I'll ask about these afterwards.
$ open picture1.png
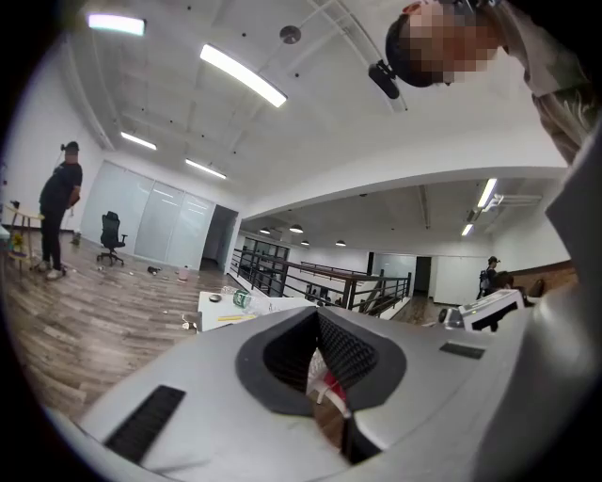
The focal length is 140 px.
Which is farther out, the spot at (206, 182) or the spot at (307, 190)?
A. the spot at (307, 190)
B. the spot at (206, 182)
B.
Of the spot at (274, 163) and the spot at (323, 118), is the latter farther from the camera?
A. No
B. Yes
A.
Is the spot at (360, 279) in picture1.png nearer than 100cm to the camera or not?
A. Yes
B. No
B.
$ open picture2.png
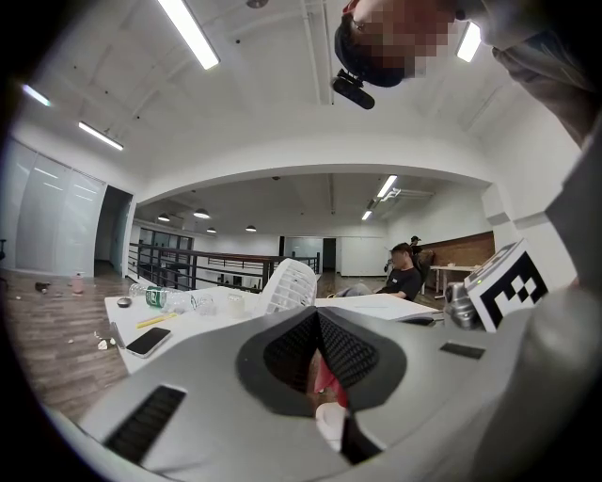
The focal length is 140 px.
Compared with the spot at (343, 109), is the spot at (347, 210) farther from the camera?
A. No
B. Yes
B.
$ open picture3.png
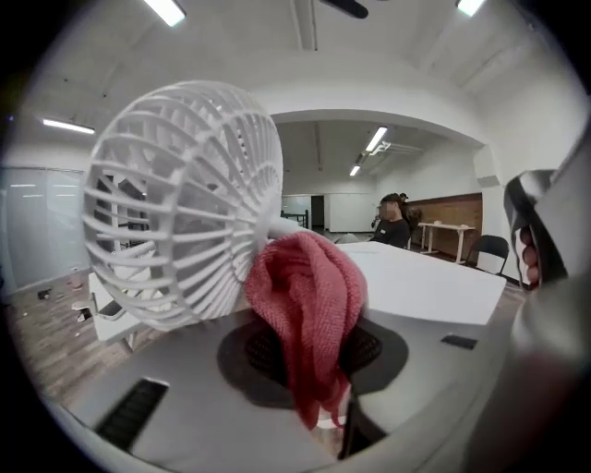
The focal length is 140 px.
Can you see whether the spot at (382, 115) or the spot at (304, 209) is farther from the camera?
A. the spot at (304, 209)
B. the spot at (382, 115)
A.
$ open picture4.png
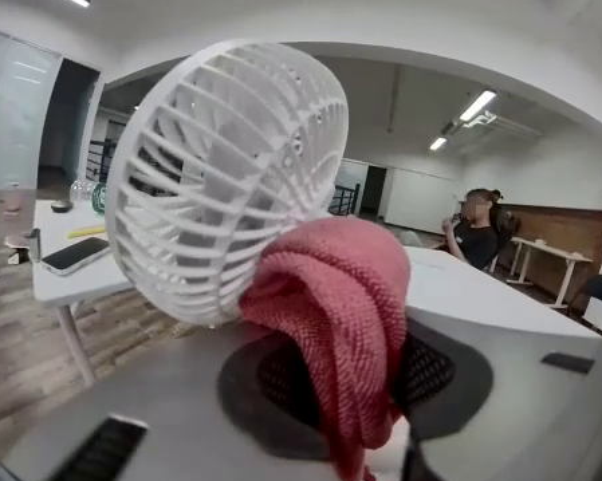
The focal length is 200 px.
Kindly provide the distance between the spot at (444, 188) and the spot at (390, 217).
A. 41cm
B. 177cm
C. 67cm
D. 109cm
B.
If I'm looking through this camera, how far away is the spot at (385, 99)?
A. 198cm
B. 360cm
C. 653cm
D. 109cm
B.
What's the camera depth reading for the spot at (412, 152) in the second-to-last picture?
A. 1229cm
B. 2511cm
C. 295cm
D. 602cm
C.
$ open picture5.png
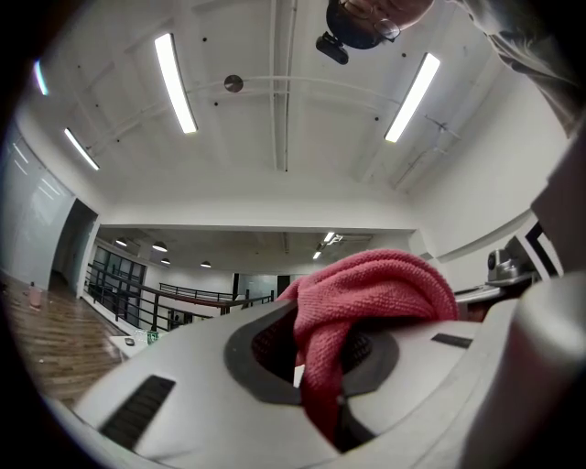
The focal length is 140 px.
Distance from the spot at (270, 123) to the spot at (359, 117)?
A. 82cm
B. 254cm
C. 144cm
C.
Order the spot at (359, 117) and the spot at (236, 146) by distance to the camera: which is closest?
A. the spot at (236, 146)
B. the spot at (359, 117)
B.
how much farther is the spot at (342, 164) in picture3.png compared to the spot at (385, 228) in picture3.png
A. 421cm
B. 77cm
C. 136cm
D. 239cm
A.
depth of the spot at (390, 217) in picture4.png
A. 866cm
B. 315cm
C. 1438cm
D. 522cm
D.
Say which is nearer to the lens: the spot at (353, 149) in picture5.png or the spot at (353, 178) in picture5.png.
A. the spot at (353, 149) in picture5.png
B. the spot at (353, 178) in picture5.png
A.
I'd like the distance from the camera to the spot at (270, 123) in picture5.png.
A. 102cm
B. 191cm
B.
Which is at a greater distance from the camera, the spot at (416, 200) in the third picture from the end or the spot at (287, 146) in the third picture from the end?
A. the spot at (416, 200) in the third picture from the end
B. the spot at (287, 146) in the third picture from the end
B.
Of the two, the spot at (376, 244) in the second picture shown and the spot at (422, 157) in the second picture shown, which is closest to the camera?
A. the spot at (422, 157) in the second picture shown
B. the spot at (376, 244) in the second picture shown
A.
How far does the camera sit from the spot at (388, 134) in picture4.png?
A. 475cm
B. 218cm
A.
